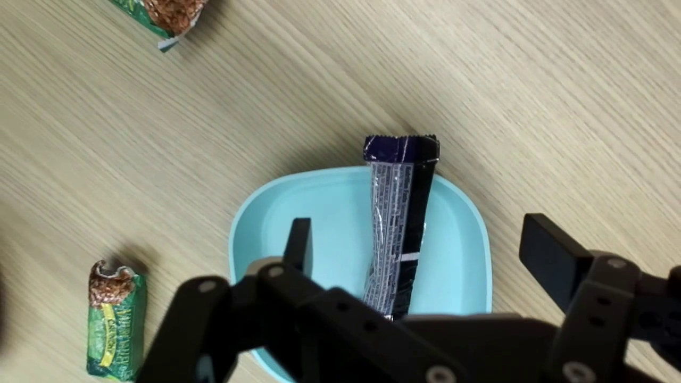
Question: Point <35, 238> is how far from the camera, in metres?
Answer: 0.332

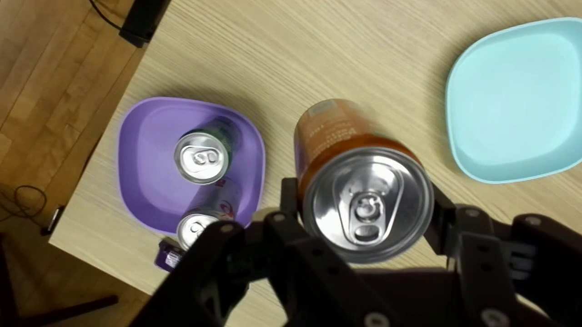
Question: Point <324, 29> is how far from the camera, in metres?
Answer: 0.389

